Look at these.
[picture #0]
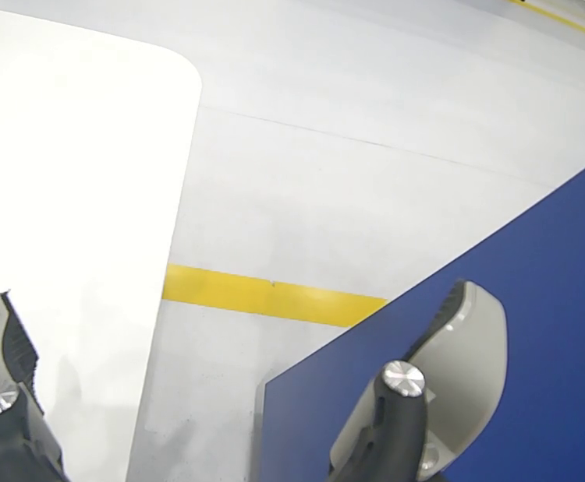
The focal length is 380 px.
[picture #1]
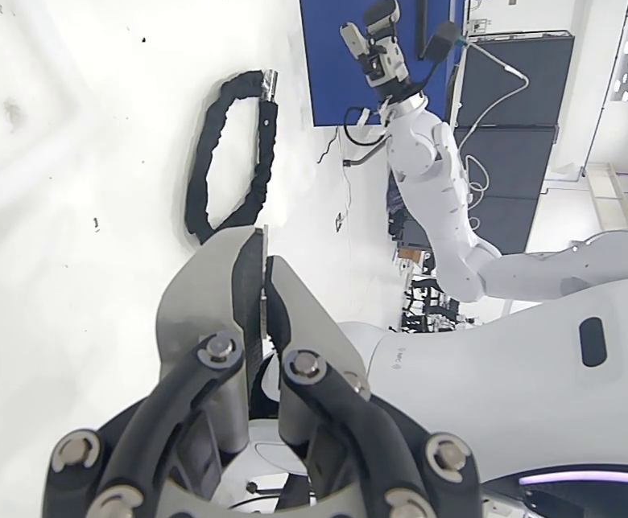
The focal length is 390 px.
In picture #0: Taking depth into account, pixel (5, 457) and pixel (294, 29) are seventy-three inches apart.
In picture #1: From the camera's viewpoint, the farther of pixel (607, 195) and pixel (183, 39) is pixel (607, 195).
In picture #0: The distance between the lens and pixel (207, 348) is thirty-three inches.
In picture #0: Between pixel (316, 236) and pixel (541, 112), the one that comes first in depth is pixel (316, 236).
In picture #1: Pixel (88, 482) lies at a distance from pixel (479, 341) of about twenty-two inches.
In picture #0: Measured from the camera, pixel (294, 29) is sixty-six inches away.
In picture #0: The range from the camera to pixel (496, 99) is seventy-five inches.
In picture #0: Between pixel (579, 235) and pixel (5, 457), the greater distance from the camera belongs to pixel (579, 235).
